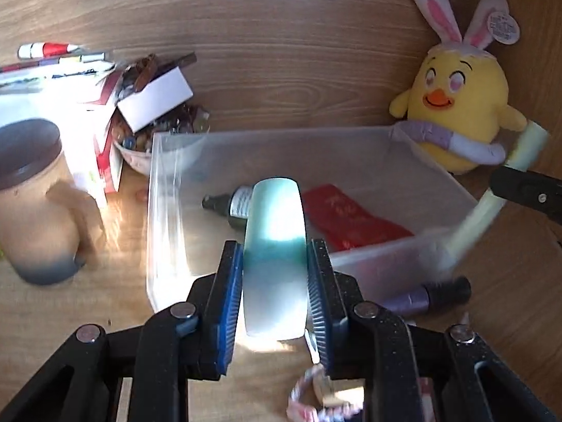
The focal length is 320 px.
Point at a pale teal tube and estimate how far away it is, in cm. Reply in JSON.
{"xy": [275, 234], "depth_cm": 11.7}
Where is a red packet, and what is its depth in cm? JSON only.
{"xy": [351, 221], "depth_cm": 29.3}
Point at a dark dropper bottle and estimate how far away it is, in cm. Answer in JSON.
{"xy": [233, 202], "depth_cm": 26.0}
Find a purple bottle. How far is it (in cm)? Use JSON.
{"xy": [429, 294], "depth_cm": 21.3}
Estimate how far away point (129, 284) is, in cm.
22.3
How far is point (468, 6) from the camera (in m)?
0.40
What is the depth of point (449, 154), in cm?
35.4
